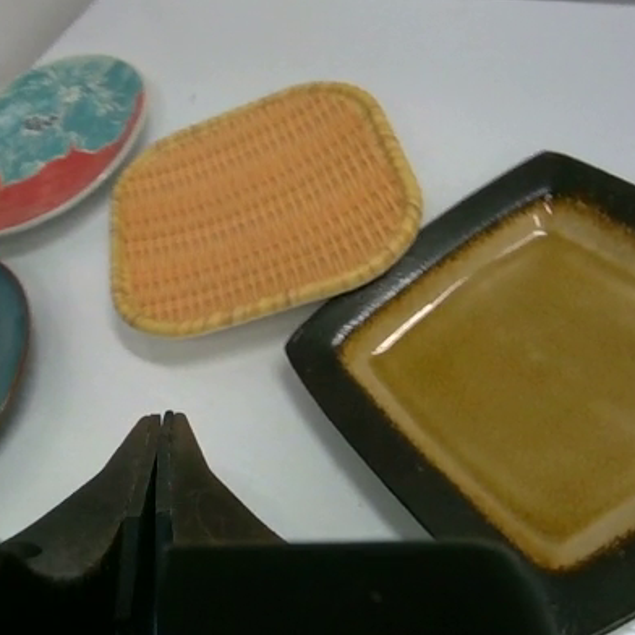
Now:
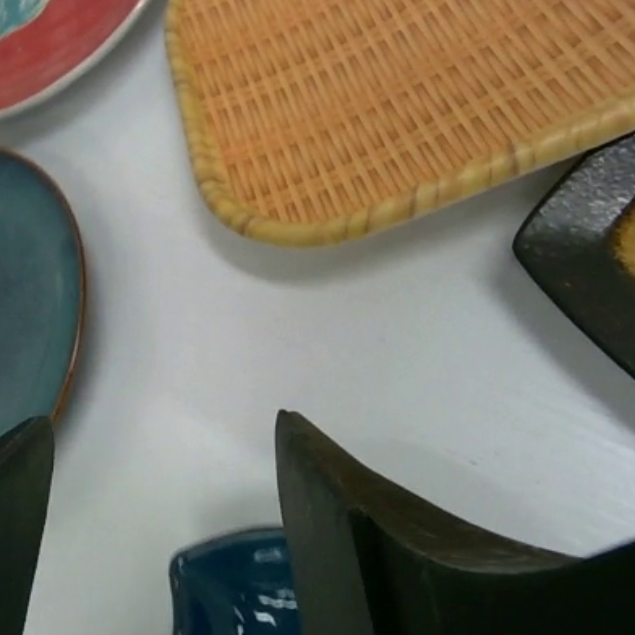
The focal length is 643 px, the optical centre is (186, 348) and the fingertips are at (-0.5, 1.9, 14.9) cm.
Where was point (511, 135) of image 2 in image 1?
[293, 284]
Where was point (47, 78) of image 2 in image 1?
[30, 215]
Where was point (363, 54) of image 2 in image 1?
[229, 229]
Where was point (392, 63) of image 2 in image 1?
[244, 237]
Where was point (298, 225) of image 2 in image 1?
[165, 323]
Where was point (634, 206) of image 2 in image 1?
[353, 331]
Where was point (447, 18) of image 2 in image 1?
[279, 216]
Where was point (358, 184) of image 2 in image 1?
[207, 303]
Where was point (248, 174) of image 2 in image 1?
[144, 291]
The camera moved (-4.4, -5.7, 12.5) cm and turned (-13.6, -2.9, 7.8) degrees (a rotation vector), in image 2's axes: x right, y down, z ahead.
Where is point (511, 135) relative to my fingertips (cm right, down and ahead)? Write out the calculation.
Same point in image 1: (293, 284)
Lens distortion: small
Without the rotation = (293, 284) rotated by (13.6, 2.9, -7.8) degrees = (313, 104)
Parallax in x = 313 − 511 = -198 px
Pixels from centre = 313 − 186 = 127 px
Depth = (focal length × move right − pixels from centre × move ahead) / parallax = (643 × (-4.4) − 127 × 12.5) / (-198) = (-2829.2 − 1587.5) / (-198) = -4416.7 / (-198) = 22.3 cm
Right of the camera ≈ 11.4 cm
Down from the camera ≈ -7.5 cm
Offset = (right, down, depth) − fingertips = (11.4, -7.5, 22.3) − (-0.5, 1.9, 14.9) = (11.9, -9.4, 7.4) cm
Would closing now pinch that exact spot? no
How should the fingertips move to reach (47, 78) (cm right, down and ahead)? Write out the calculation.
Same point in image 1: (30, 215)
Lens distortion: small, but the shift is too small to rely on once the turn is undone
Depth by eye ≈ 34.2 cm
Right of the camera = (x − centre x) × depth / focal length = (47 − 186) × 34.2 / 643 = -7.4 cm
Down from the camera = (y − centre y) × depth / focal length = (78 − 348) × 34.2 / 643 = -14.4 cm
Offset = (right, down, depth) − fingertips = (-7.4, -14.4, 34.2) − (-0.5, 1.9, 14.9) = (-6.9, -16.3, 19.3) cm
Would closing now pinch that exact spot? no
